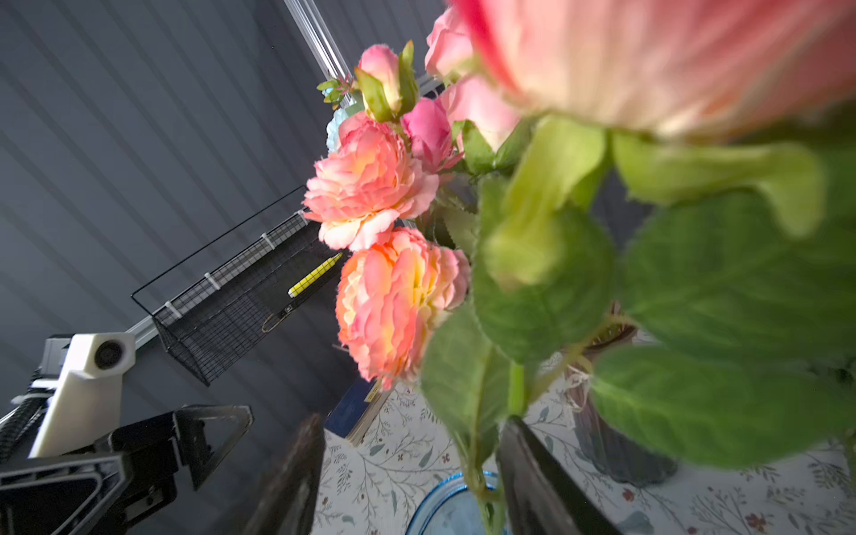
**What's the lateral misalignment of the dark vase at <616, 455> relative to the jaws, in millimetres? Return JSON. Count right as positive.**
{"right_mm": 218}

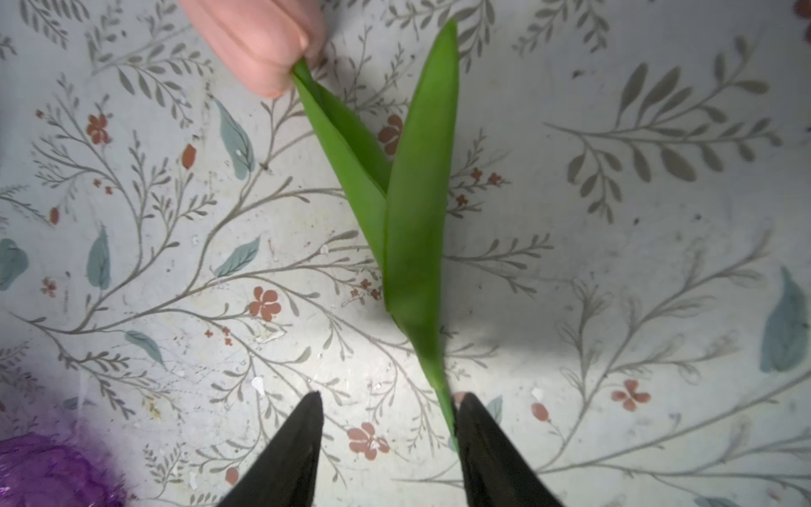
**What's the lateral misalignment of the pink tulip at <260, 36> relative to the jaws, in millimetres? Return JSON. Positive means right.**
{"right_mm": -35}

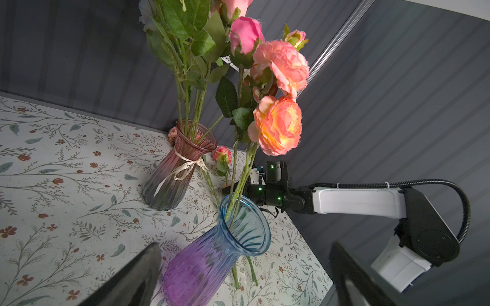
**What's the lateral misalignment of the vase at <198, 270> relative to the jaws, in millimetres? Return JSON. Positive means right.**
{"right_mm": -76}

